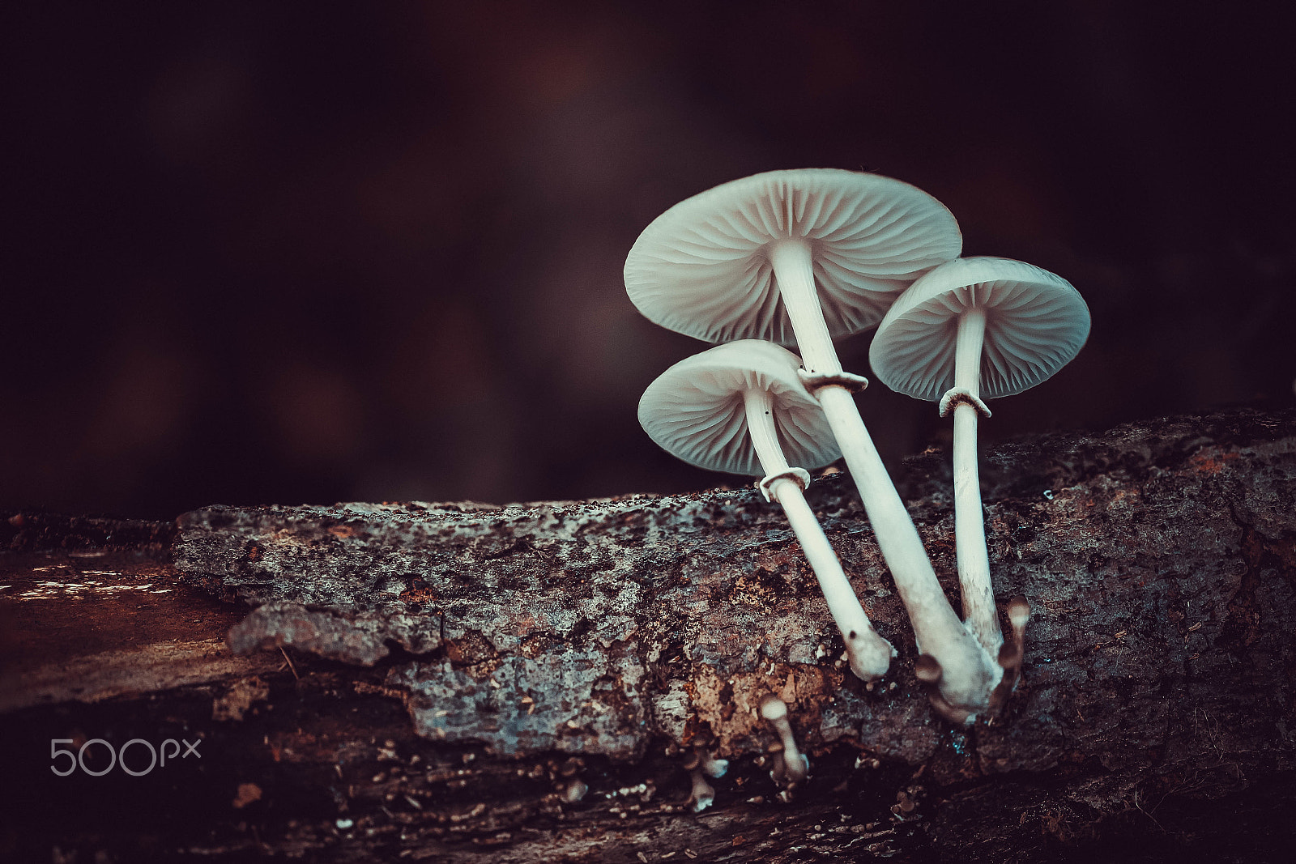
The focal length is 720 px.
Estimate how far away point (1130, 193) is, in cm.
12.6
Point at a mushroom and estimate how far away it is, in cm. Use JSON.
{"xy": [812, 300], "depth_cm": 10.7}
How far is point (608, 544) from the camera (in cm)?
10.3
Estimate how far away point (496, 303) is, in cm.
13.9
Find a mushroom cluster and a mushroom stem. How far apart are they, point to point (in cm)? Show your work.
Mushroom cluster: pixel (807, 397), depth ≈ 10.9 cm
Mushroom stem: pixel (879, 491), depth ≈ 9.7 cm
Offset across the image ≈ 1.5 cm
Depth offset = 10.9 − 9.7 = 1.2 cm
Distance = √(offset across the image² + depth offset²) = √(1.5² + 1.2²) = 1.9 cm
